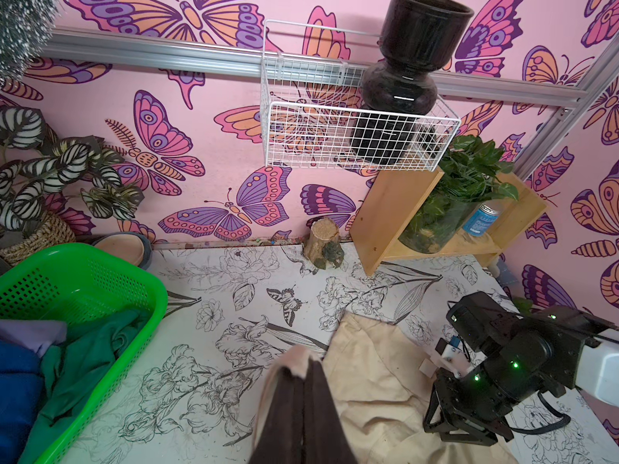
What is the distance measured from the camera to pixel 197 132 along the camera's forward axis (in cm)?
48.4

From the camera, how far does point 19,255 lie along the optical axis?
17.44 inches

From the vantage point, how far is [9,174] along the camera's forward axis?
0.32 metres

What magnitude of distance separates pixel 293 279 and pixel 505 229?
564mm

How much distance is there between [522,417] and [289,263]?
0.54 metres

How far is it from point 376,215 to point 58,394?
61.0cm

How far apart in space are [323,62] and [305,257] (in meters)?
0.41

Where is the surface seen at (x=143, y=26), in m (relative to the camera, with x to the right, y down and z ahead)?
(-0.242, -0.280, 0.368)

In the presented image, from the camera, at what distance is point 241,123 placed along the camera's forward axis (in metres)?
0.49

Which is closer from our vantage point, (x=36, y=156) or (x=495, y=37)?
(x=36, y=156)

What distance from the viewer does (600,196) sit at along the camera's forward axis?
0.56 meters

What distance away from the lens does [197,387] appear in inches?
17.66

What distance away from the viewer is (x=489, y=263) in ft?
2.43

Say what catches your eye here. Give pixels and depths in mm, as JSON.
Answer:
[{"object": "green basket", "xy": [111, 261], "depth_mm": 473}]

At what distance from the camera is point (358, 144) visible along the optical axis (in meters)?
0.39

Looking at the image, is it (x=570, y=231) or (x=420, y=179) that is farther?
(x=570, y=231)

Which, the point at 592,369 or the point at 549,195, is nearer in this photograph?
the point at 592,369

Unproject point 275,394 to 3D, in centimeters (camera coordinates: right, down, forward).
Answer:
(-1.0, 4.5, 7.7)
